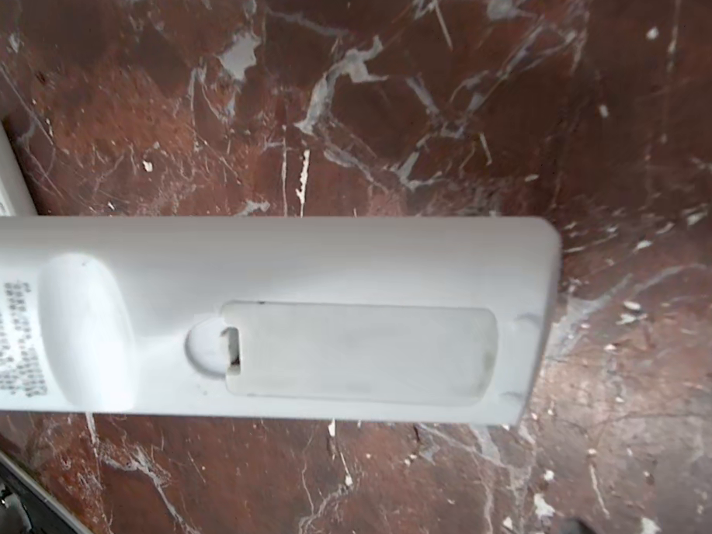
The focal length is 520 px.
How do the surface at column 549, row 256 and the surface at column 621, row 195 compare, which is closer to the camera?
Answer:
The surface at column 549, row 256.
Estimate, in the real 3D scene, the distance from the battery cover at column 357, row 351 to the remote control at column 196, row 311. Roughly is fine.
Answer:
Approx. 4 cm.
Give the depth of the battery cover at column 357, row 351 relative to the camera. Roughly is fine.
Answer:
Approx. 11 cm.
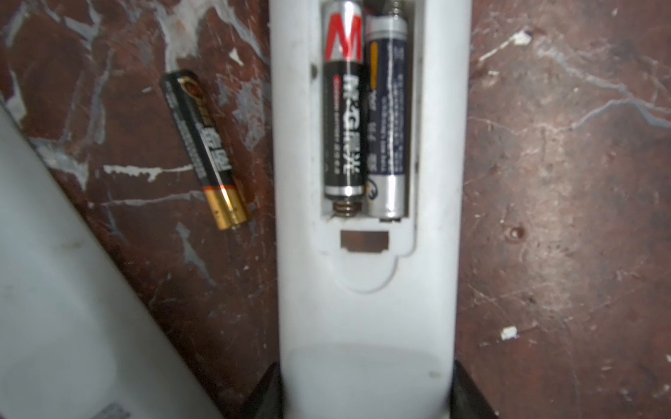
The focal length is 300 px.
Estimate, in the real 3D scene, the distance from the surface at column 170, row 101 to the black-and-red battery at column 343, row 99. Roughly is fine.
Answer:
Approx. 5 cm.
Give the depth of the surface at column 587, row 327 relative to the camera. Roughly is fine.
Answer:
Approx. 8 cm.
